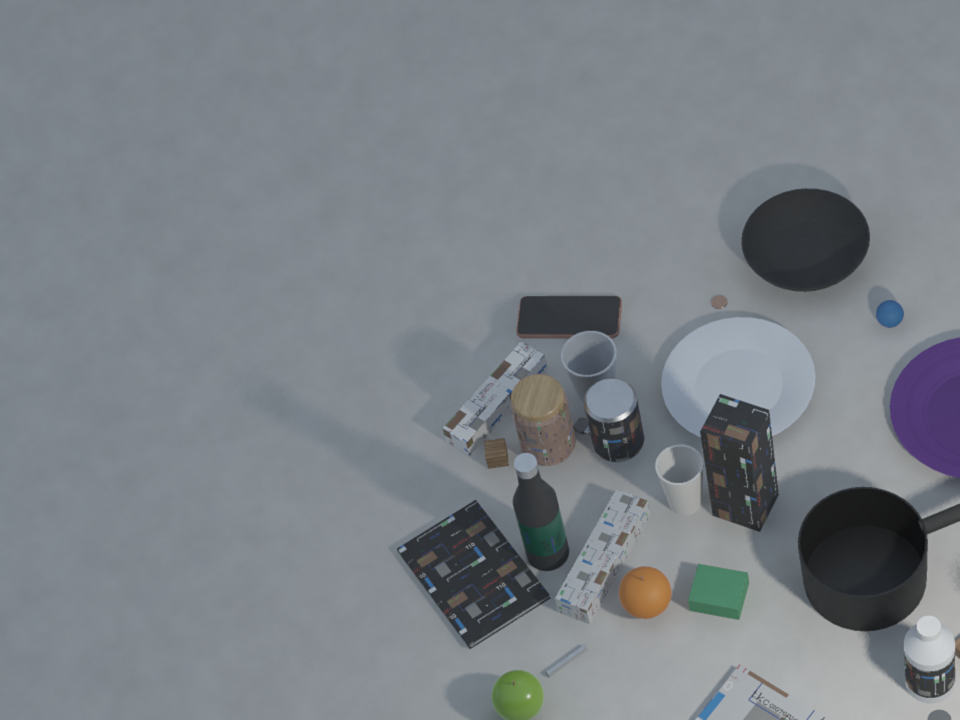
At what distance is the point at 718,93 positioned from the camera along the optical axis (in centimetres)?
411.1

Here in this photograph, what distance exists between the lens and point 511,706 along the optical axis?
3496mm

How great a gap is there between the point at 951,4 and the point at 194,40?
1.215m

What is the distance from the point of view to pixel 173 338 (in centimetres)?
399.8

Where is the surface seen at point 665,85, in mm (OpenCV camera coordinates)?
(288, -426, 4137)

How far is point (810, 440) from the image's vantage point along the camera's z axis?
12.222 ft

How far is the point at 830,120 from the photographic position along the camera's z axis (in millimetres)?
4047

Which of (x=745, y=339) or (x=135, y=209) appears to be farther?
(x=135, y=209)

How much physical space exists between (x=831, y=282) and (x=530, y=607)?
66.5 centimetres

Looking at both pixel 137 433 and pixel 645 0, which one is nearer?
pixel 137 433

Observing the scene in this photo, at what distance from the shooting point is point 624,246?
3969 millimetres

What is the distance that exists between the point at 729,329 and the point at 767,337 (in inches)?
2.23

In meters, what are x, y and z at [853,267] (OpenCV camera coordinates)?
(0.539, -0.133, 3.847)

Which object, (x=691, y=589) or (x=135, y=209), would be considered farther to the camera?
(x=135, y=209)

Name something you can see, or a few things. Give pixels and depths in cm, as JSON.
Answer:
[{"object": "bottle", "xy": [929, 661], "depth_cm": 338.1}, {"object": "box", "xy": [602, 556], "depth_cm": 362.2}]

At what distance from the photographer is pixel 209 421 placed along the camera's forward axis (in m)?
3.900

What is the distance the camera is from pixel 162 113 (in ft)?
13.982

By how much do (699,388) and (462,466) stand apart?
35.5 cm
